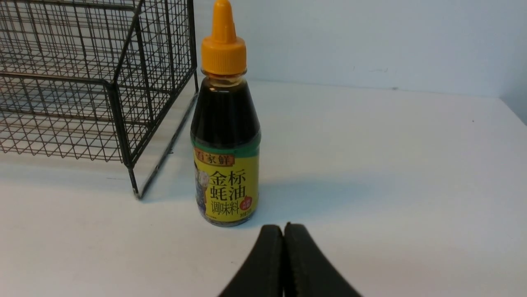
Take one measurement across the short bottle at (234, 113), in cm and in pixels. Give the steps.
Physical span ≈ 5.0 cm
Endpoints: (194, 113), (256, 113)
Span in pixels = 256 - 194 = 62 px
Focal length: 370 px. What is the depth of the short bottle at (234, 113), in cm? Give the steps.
Depth = focal length × physical span / span in pixels = 370 × 5.0 / 62 = 29.8 cm
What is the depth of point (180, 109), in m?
0.53
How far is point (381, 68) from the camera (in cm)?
57.3
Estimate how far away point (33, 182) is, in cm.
40.7
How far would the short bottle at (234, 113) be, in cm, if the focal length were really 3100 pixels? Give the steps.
Depth = focal length × physical span / span in pixels = 3100 × 5.0 / 62 = 250.0 cm
